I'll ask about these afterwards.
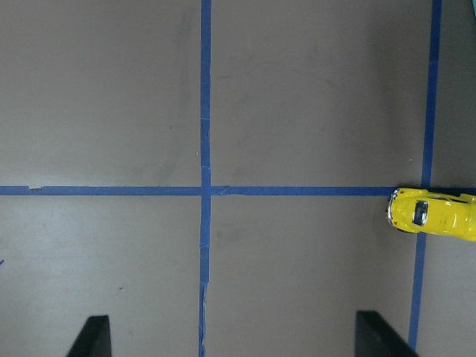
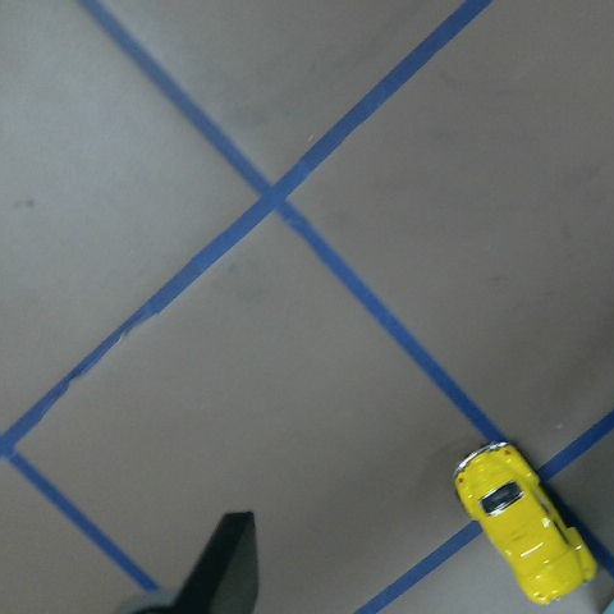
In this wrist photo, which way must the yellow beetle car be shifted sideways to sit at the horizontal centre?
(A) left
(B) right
A
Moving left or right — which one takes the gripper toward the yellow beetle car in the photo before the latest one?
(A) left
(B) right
B
